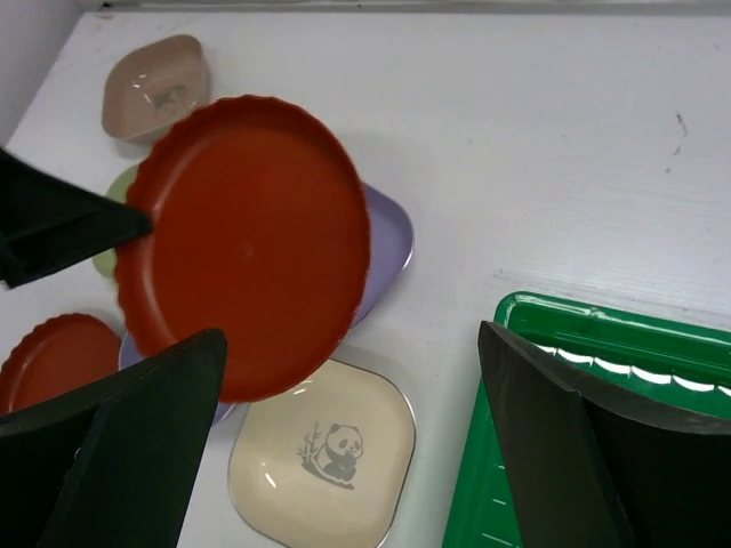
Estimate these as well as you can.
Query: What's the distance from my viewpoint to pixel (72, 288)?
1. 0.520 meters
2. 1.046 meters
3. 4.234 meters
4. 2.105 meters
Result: 1.
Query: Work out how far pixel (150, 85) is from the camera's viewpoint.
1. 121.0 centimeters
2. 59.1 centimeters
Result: 2.
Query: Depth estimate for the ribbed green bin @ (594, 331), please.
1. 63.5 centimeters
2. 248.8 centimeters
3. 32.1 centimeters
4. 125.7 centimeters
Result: 3.
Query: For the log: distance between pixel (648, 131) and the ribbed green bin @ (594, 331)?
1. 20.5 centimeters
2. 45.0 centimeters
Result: 1.
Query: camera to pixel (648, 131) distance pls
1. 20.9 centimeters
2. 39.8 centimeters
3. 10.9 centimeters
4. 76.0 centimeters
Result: 2.
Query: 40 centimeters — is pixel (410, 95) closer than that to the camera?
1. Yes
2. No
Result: 2.
